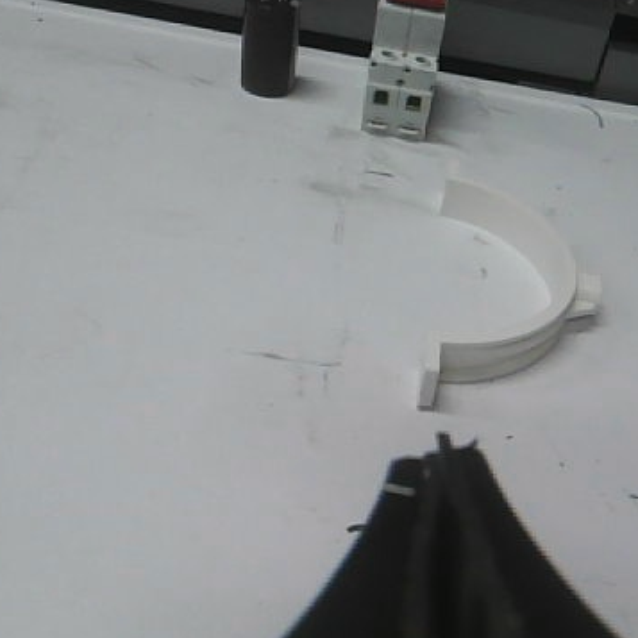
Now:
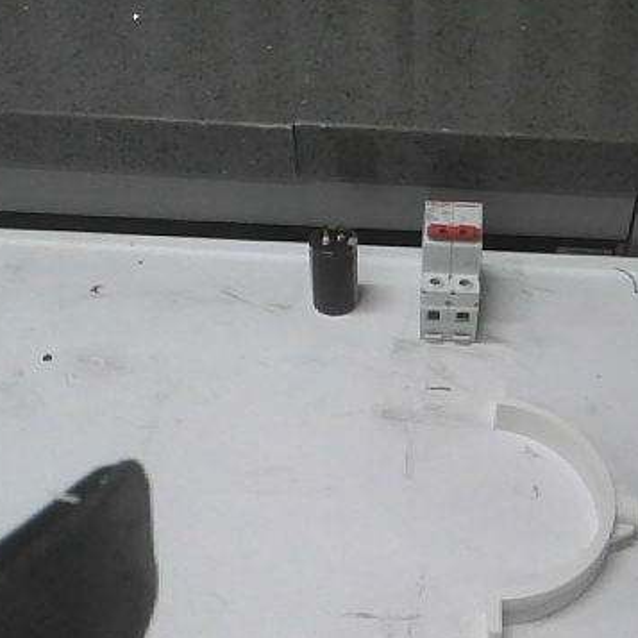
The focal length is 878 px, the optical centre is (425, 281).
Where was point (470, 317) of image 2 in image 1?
[422, 107]
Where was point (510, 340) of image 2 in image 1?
[462, 145]
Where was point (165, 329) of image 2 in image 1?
[61, 79]
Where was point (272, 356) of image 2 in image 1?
[187, 120]
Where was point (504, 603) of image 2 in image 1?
[444, 347]
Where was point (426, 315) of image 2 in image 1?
[372, 97]
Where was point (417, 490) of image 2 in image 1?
[346, 255]
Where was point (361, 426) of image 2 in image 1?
[286, 193]
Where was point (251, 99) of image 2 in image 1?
out of view
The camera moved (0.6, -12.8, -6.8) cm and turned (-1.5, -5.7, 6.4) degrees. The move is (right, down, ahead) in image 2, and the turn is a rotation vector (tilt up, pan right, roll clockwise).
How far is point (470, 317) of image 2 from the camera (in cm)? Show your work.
Same point in image 1: (422, 107)
Lens distortion: small
Without the rotation = (422, 107) rotated by (1.5, 5.7, -6.4) degrees = (489, 79)
Disparity in y = 79 - 317 = -238 px
Pixels from centre = 79 - 281 = -202 px
Depth = (focal length * move down - pixels from centre * move ahead) / disparity = (878 * (-12.8) - (-202) * (-6.8)) / (-238) = (-11238.4 - 1373.6) / (-238) = -12612 / (-238) = 53.0 cm
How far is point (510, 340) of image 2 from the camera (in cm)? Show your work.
Same point in image 1: (462, 145)
Lens distortion: small
Without the rotation = (462, 145) rotated by (1.5, 5.7, -6.4) degrees = (533, 112)
Disparity in y = 112 - 340 = -228 px
Pixels from centre = 112 - 281 = -169 px
Depth = (focal length * move down - pixels from centre * move ahead) / disparity = (878 * (-12.8) - (-169) * (-6.8)) / (-228) = (-11238.4 - 1149.2) / (-228) = -12387.6 / (-228) = 54.3 cm
